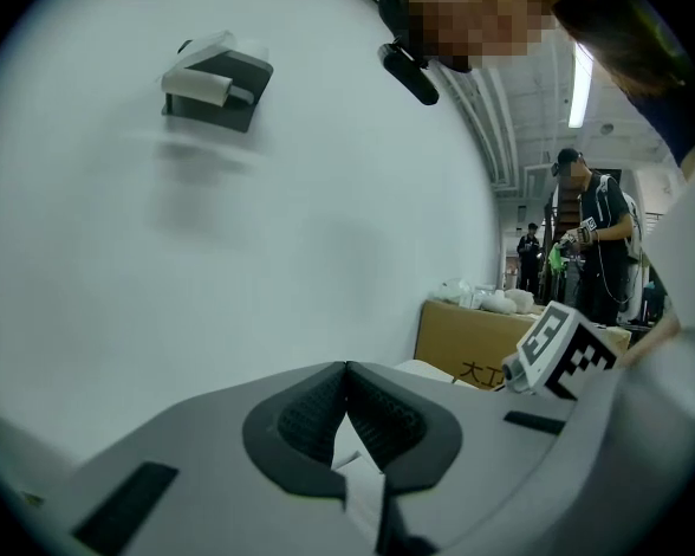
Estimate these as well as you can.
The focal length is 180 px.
[request] Depth comparison between the spot at (258, 282) and the spot at (337, 123): which is farther?
[reply] My answer is the spot at (337, 123).
[request] Which is farther away in this picture, the spot at (209, 270) or the spot at (322, 147)?
[reply] The spot at (322, 147) is further.
[request] When you look at this photo, can you tell me which of the two, the spot at (376, 213) or the spot at (241, 217), is positioned farther away from the camera that took it?
[reply] The spot at (376, 213) is further away.
[request] how far away is the spot at (265, 308) from the camera in this shot
[reply] Depth: 0.349 m.
